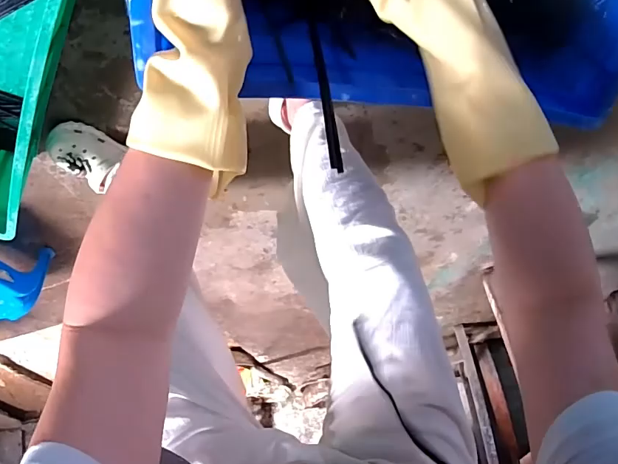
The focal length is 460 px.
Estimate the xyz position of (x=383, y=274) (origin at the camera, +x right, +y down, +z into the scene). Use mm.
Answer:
(82, 46, 497)

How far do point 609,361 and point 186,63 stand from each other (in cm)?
32.6

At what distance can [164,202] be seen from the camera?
0.903 feet

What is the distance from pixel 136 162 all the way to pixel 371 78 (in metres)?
0.210

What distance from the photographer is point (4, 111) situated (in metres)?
0.679

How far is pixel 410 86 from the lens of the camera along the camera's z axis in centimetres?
37.2

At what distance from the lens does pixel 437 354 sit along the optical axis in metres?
0.470

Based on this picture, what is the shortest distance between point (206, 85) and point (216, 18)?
4.6 centimetres

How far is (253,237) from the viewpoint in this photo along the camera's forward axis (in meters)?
1.134

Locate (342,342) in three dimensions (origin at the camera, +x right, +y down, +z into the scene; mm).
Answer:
(41, 128, 523)

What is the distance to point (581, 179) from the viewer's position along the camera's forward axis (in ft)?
3.595

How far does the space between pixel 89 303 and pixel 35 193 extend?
0.893m

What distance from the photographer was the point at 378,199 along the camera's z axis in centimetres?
58.7

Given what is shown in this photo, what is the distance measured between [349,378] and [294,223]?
27.1cm

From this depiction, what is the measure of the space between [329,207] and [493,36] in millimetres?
342

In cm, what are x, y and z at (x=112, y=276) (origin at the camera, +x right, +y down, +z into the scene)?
(-11.8, 2.6, 25.5)

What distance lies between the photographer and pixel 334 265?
1.838 feet

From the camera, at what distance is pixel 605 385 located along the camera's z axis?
0.754 ft
